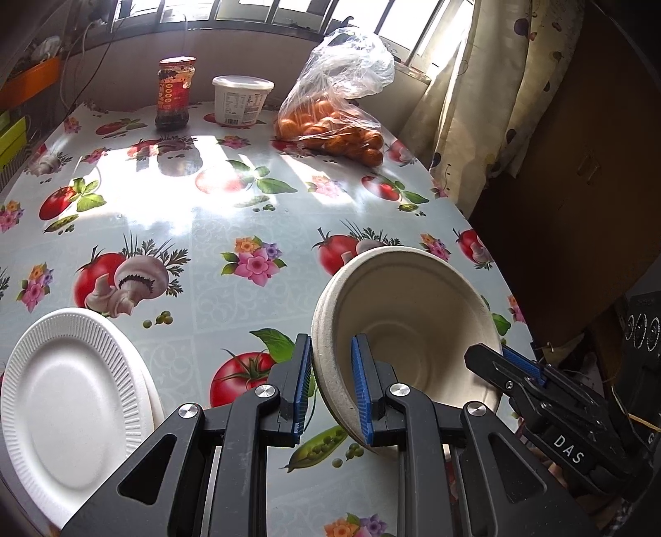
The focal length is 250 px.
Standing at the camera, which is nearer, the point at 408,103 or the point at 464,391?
the point at 464,391

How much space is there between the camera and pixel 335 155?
415 mm

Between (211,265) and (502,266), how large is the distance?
105.3cm

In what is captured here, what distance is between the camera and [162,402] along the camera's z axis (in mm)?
127

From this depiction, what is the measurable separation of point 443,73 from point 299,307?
2.475 ft

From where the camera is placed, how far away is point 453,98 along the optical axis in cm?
43.4

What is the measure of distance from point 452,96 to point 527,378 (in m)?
0.613

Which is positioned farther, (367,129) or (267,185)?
(367,129)

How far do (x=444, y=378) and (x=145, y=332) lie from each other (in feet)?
0.735

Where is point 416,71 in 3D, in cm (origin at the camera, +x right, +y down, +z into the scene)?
(28.4, -65.9, 57.8)

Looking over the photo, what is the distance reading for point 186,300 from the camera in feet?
0.585

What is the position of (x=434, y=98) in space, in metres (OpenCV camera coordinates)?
(0.312, -0.519, 0.559)

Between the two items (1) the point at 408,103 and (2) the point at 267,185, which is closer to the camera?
(2) the point at 267,185

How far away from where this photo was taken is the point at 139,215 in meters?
0.208

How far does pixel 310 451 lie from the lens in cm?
14.2

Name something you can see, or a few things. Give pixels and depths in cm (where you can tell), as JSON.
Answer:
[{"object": "dark cabinet", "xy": [578, 165]}, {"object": "round table", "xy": [231, 231], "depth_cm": 23.5}, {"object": "curtain", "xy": [488, 95], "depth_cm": 39.1}, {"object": "white tub", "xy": [242, 100], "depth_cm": 34.6}, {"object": "sauce jar", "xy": [174, 93], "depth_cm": 27.6}]

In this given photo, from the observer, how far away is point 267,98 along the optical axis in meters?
0.520

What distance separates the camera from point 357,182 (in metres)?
0.376
